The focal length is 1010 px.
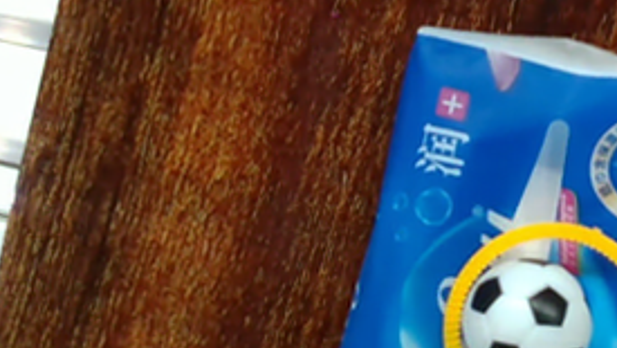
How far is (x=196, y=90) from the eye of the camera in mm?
341

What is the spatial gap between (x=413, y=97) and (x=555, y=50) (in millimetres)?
41

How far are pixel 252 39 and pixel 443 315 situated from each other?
11.8 centimetres

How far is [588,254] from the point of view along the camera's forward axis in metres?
0.270

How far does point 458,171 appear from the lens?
271 mm

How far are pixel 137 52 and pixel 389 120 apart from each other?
0.280 feet

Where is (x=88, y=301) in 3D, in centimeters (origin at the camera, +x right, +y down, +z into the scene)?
(-7.1, 4.2, 34.6)

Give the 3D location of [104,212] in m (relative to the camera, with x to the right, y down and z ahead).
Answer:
(-0.065, 0.013, 0.346)

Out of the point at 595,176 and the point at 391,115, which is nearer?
the point at 595,176

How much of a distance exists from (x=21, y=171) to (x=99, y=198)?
0.028 metres

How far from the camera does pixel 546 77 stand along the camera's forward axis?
271 millimetres

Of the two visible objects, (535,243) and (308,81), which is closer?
(535,243)

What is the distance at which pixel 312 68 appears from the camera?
33.2 cm

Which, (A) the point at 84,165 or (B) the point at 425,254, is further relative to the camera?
(A) the point at 84,165

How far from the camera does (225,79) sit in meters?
0.339

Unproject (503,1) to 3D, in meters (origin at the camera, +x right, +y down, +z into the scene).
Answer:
(0.061, -0.055, 0.318)

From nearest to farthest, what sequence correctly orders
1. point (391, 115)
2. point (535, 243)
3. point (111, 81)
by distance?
point (535, 243), point (391, 115), point (111, 81)

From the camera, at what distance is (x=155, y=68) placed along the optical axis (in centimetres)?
34.5

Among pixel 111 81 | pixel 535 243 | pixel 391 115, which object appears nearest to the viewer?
pixel 535 243

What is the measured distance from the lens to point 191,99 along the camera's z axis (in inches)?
13.43

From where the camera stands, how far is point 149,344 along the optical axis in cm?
34.0

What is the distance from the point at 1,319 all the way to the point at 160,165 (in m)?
0.073

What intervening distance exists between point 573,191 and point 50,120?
17.6cm
